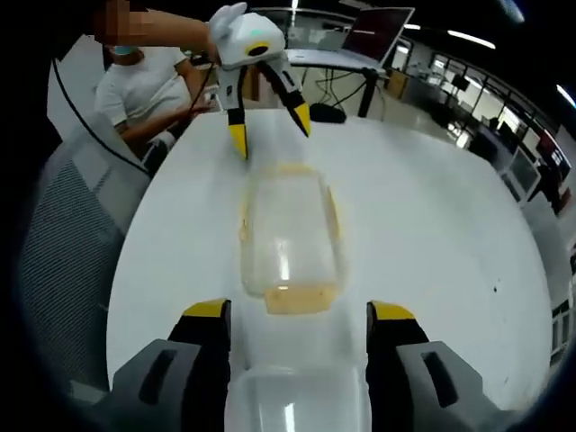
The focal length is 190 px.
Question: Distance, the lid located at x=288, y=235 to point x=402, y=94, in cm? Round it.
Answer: Around 482 centimeters.

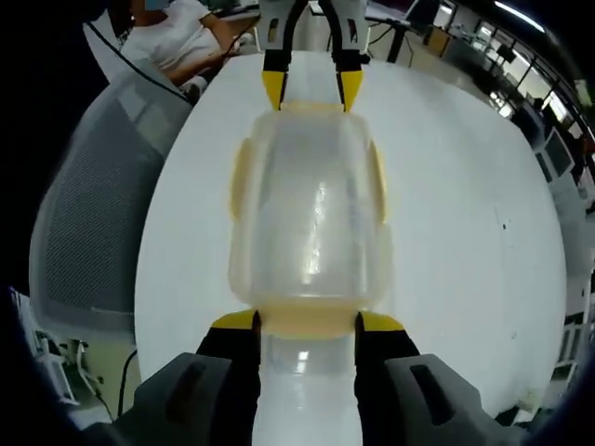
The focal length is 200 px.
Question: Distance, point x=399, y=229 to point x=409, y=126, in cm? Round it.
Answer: Around 20 centimeters.

